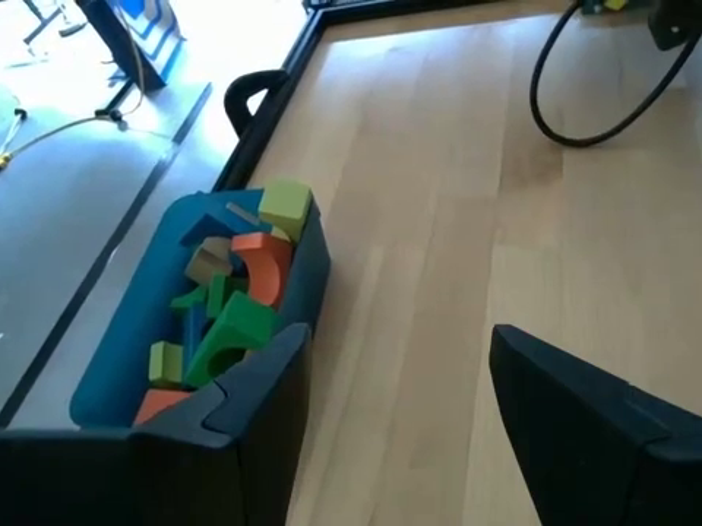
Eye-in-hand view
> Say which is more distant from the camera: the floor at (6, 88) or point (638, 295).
the floor at (6, 88)
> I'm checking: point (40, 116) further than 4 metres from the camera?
no
